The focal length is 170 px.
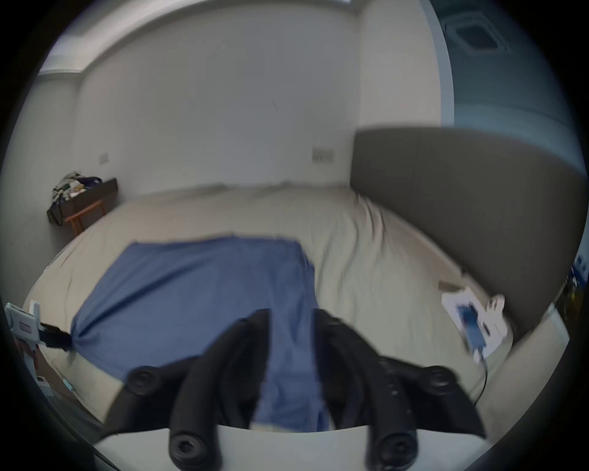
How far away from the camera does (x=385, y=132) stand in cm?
80.2

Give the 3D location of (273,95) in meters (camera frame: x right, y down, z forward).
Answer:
(-0.154, -1.034, 1.006)

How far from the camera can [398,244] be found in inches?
21.12

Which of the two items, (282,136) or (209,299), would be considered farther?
(282,136)

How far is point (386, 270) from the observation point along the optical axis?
42.6cm

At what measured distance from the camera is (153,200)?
0.98 meters

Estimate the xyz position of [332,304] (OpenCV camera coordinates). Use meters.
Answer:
(0.079, 0.141, 0.338)

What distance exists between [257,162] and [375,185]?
87.4 cm

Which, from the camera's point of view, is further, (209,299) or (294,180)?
(294,180)

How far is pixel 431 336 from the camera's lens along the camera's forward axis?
0.24 m

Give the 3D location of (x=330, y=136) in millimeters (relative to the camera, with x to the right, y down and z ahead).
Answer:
(280, -777, 1204)

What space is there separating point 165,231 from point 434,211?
1092mm

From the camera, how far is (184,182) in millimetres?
1236

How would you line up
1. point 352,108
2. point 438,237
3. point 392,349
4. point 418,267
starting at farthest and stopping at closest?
1. point 352,108
2. point 438,237
3. point 418,267
4. point 392,349

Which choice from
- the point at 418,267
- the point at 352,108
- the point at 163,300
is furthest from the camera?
the point at 352,108

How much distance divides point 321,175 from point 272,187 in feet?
1.50

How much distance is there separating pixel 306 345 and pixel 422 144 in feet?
2.75

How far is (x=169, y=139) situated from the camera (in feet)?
3.37

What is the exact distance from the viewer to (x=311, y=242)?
0.55m

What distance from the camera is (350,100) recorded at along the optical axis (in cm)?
105.8

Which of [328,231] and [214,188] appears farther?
[214,188]

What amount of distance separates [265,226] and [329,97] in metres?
1.17

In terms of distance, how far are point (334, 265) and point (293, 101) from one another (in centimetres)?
123.7
